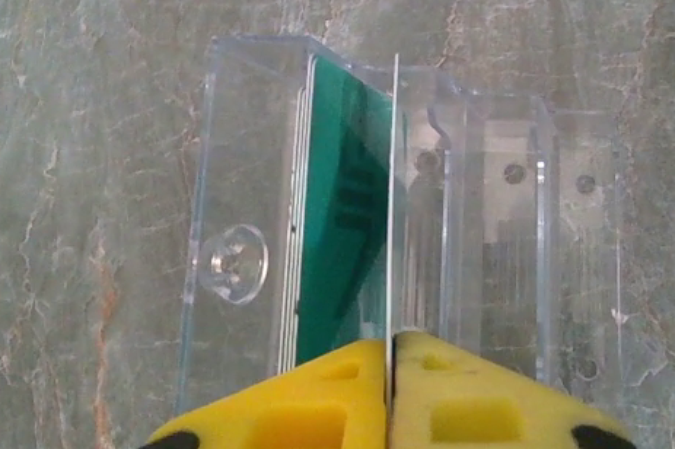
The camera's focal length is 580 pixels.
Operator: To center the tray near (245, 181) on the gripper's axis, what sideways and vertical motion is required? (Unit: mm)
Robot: left by 61 and down by 37
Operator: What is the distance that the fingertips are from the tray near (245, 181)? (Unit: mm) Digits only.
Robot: 148
